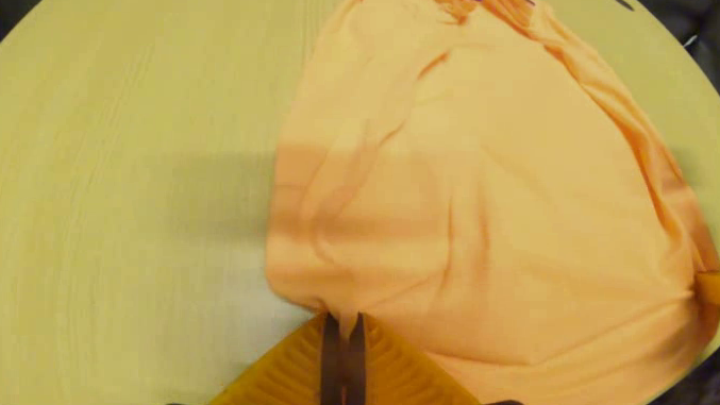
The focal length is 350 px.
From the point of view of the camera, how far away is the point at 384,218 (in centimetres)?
16.9

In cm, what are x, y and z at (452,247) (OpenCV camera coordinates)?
(4.7, 2.6, 16.6)

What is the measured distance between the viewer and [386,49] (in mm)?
220

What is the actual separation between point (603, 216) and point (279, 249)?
7.99 inches

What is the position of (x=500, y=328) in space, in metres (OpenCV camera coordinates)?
(0.070, 0.072, 0.148)

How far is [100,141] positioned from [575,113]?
0.351 m

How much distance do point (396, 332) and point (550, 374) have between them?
0.306 ft

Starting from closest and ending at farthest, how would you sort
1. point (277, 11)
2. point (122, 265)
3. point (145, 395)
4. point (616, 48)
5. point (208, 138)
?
point (145, 395), point (122, 265), point (208, 138), point (277, 11), point (616, 48)

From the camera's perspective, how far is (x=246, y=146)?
185 mm

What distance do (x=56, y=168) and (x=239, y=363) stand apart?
0.617 feet

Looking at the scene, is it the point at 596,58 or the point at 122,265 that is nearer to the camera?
the point at 122,265

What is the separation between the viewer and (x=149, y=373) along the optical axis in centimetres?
12.4

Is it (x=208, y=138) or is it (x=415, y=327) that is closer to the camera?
(x=415, y=327)

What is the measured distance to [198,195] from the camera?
0.169 metres

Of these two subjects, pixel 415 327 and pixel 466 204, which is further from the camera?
pixel 466 204

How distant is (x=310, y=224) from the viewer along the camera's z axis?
0.164 meters

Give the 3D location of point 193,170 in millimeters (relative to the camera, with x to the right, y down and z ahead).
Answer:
(-94, -19, 175)

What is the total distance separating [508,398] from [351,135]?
0.183 m

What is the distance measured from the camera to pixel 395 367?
108 mm

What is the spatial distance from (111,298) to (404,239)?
0.159 metres

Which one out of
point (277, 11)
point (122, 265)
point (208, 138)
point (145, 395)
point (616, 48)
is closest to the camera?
point (145, 395)

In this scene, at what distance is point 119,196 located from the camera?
0.162 m

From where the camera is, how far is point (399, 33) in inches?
8.97
